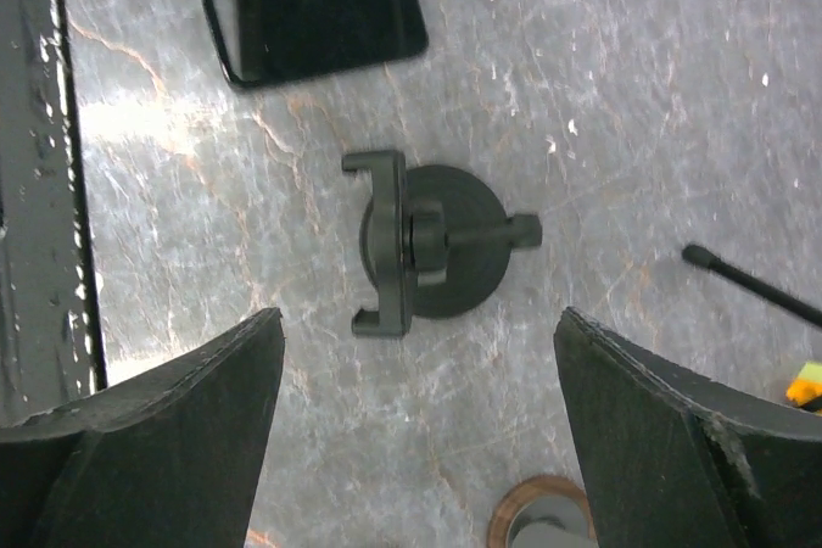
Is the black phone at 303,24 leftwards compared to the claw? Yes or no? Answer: yes
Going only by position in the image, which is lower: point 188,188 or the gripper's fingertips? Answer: In the image, the gripper's fingertips appear lower than point 188,188.
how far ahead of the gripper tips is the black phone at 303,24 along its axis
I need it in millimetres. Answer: 270 millimetres or so.
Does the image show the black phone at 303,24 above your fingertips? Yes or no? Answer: Yes.
